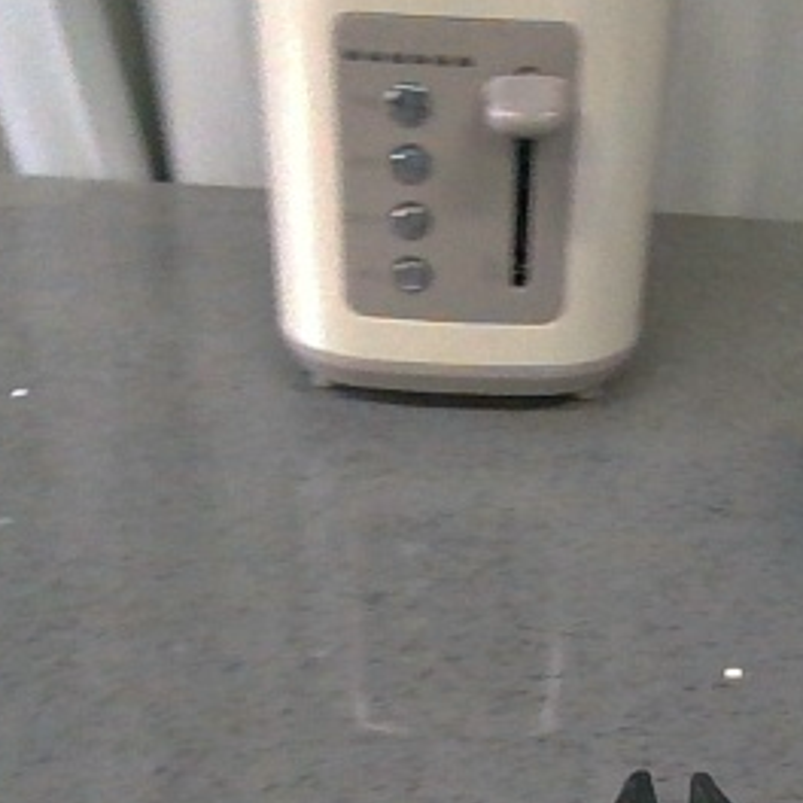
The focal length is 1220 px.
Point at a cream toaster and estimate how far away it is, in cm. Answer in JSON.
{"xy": [460, 4], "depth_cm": 40.3}
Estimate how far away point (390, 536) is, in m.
0.425
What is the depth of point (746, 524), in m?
0.439
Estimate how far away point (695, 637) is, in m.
0.385
